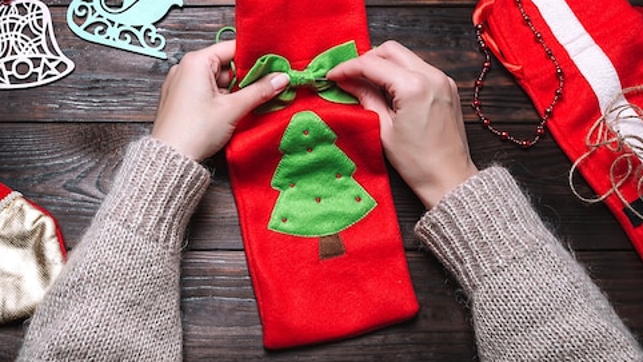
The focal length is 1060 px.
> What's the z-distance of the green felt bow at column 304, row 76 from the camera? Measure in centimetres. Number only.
99.3
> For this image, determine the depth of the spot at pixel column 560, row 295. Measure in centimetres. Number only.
89.1
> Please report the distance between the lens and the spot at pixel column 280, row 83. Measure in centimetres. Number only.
98.1
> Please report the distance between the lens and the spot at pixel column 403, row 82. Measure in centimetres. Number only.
95.6
